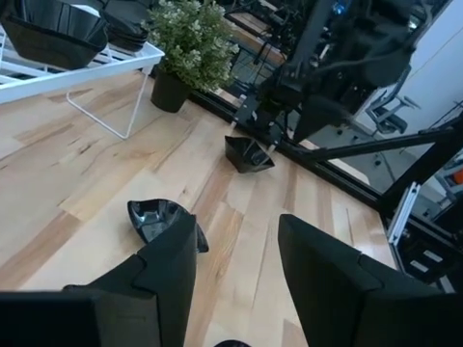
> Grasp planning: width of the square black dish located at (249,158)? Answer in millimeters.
The square black dish located at (249,158) is roughly 87 mm across.
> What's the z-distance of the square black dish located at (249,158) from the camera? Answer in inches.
The square black dish located at (249,158) appears at a camera distance of 23.5 in.
